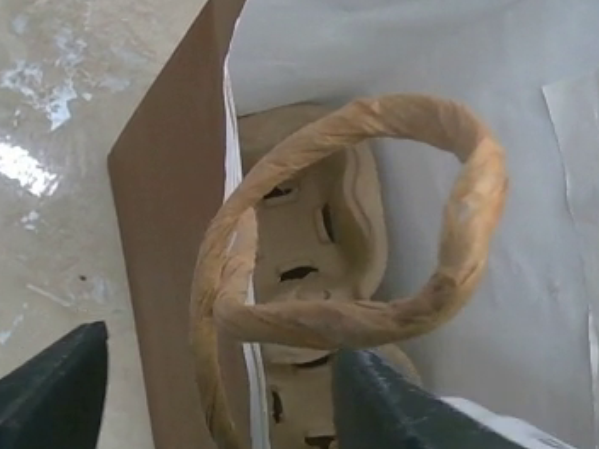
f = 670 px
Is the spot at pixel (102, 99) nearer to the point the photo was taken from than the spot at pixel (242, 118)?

nope

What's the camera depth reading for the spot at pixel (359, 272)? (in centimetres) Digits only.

30.5

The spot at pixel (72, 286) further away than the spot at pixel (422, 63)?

yep

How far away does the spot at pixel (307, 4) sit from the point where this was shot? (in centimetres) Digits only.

19.2

